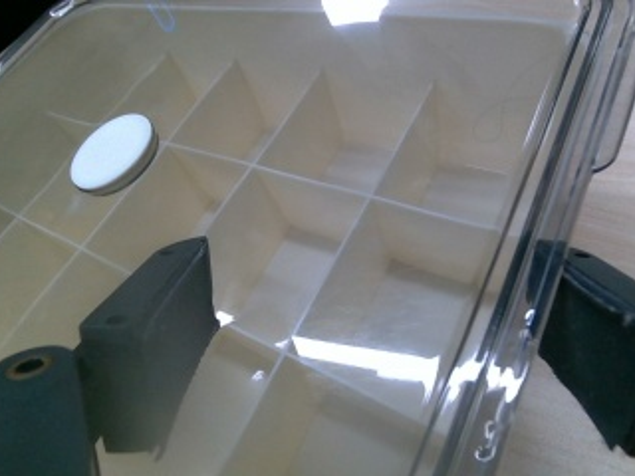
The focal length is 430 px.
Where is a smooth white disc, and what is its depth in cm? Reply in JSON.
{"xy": [112, 151], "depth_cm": 16.3}
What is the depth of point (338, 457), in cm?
16.1
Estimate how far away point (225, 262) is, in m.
0.19
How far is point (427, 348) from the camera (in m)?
0.17
